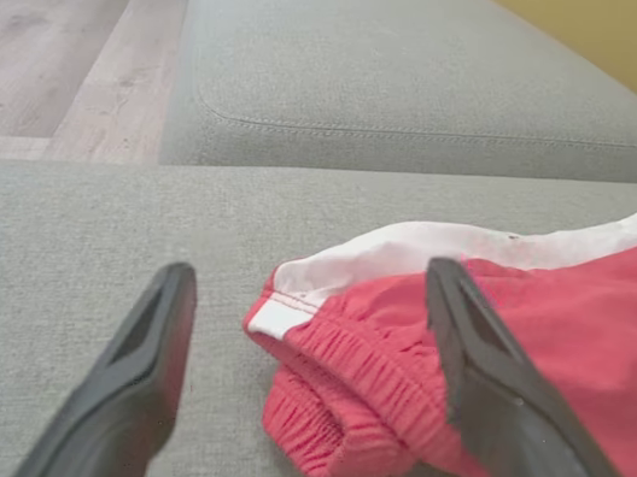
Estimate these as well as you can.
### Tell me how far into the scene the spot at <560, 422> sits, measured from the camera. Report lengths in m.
0.073 m

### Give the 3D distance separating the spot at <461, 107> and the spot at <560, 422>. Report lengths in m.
0.548 m

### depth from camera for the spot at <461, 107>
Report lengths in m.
0.587 m

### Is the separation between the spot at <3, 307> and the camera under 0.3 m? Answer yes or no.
yes

